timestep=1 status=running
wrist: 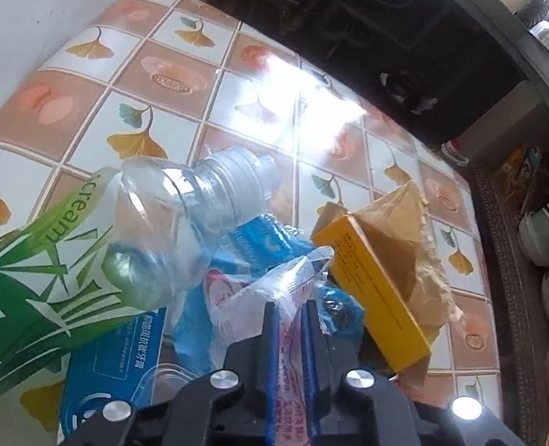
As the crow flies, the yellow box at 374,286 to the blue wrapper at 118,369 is 17.0 cm.
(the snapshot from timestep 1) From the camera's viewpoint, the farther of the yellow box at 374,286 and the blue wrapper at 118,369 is the yellow box.
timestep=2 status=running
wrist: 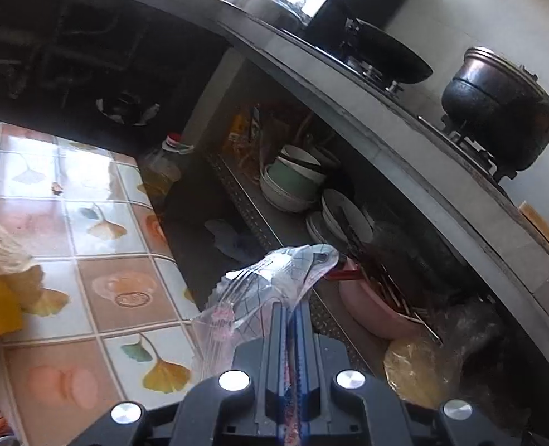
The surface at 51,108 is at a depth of 118.8 cm.
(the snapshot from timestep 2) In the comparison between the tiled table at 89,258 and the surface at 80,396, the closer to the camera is the surface at 80,396.
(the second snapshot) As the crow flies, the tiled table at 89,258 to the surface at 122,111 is 96.6 cm.
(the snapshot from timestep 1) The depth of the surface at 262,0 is 124.2 cm.
